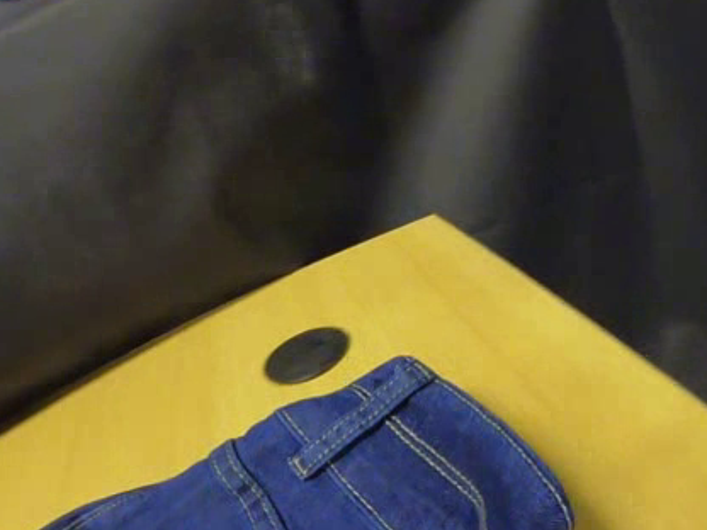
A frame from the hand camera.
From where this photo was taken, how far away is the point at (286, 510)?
6.7 inches.
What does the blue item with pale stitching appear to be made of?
Denim fabric
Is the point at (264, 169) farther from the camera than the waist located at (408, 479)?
Yes.
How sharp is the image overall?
The image is somewhat soft and lacks fine detail.
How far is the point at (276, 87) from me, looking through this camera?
14.4 inches.
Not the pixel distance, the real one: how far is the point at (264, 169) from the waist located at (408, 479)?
10.8 inches.
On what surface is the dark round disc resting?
The dark round disc is resting on the yellow tabletop.
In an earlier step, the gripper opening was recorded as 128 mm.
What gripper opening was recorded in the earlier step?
The recorded gripper opening was 128 mm.
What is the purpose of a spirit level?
A spirit level is used to check whether a surface is horizontal or vertical.
